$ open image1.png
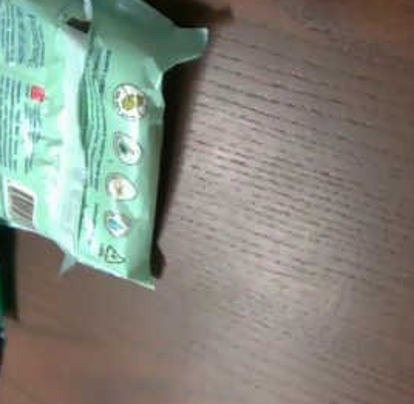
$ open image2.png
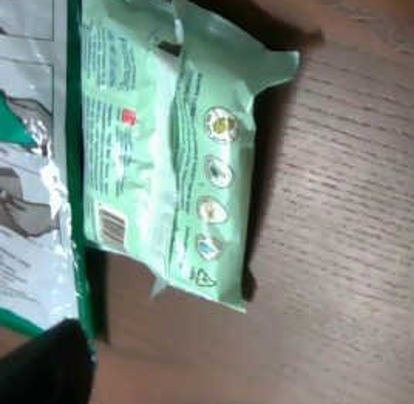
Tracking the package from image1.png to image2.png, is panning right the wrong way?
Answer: no
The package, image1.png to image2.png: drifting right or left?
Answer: right
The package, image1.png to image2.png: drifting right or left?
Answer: right
